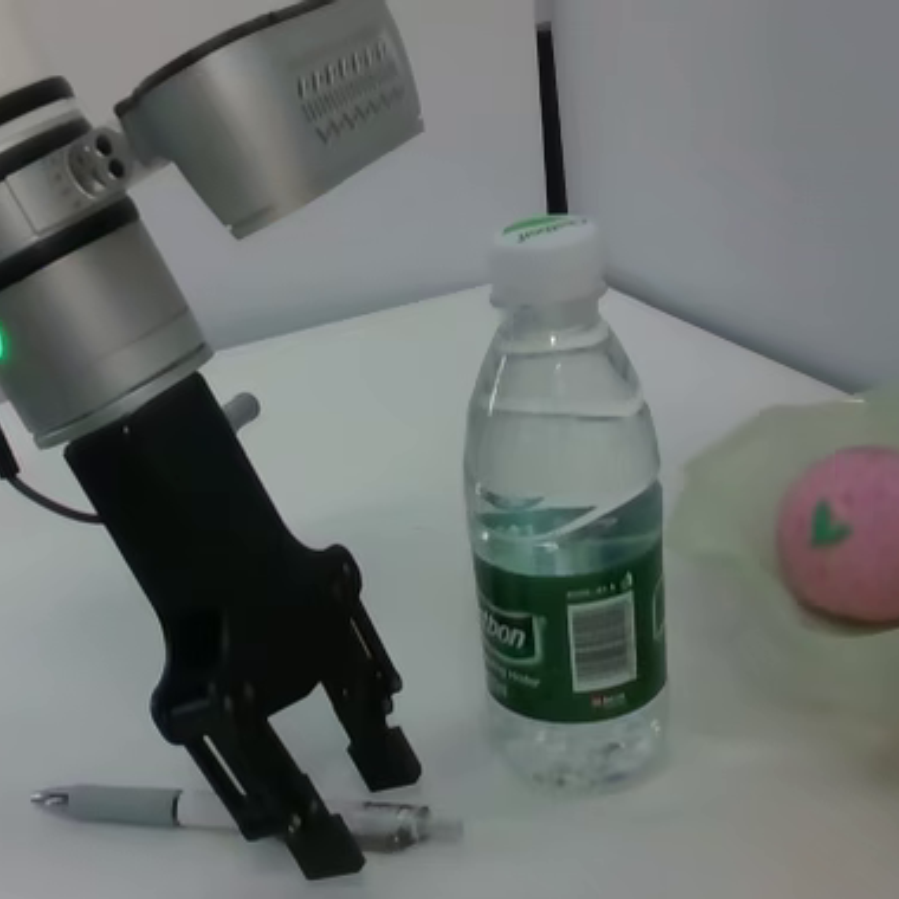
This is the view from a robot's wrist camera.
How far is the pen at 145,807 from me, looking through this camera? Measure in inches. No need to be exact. The camera is 19 inches from the pen at 145,807.
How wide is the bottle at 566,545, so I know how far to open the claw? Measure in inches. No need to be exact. Close to 2 inches.
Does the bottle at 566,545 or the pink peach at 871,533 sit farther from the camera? The pink peach is the farther one.
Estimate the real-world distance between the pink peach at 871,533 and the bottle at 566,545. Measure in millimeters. Somewhere around 144 millimeters.
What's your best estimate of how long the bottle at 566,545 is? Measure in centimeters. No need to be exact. That's around 18 centimeters.
